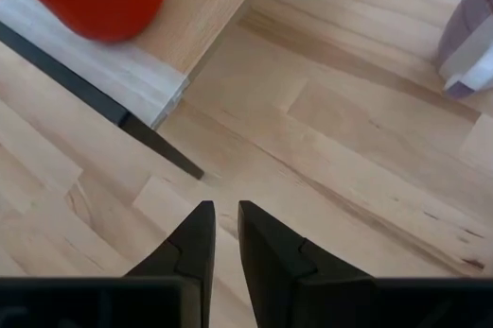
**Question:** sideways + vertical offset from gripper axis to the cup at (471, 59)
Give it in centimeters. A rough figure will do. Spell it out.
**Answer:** right by nineteen centimetres; up by five centimetres

